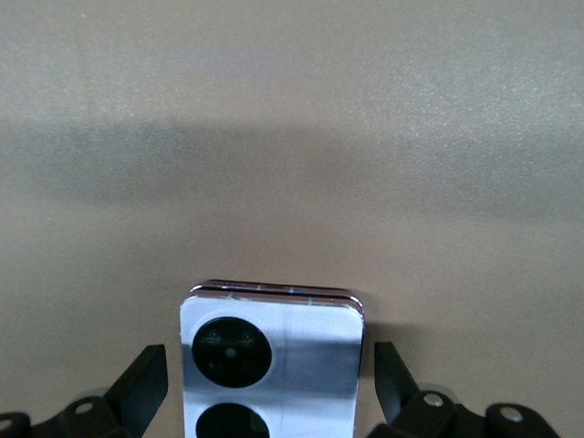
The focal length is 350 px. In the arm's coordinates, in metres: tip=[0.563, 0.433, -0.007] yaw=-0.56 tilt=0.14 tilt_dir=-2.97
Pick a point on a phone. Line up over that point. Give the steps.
Phone: pixel (272, 360)
Where the gripper would land: (271, 348)
Offset right in the picture ≈ 0.004 m
Offset up in the picture ≈ 0.007 m, after correcting for the viewing angle (in raw pixels, the point is below the landing spot)
Picture right, in the arm's axes = (cos(yaw), sin(yaw)) = (cos(-0.56), sin(-0.56)) = (0.847, -0.531)
Picture up, in the arm's axes = (-sin(yaw), cos(yaw)) = (0.531, 0.847)
Move = offset right · picture right + offset up · picture up = 0.004 · (0.847, -0.531) + 0.007 · (0.531, 0.847) = (0.007, 0.004) m
Goal = tip + move = (0.563, 0.433) + (0.007, 0.004) = (0.570, 0.437) m
Distance to move = √(0.007² + 0.004²) = 0.008 m
Lined up already (within 0.02 m)? 0.008 < 0.02, so yes
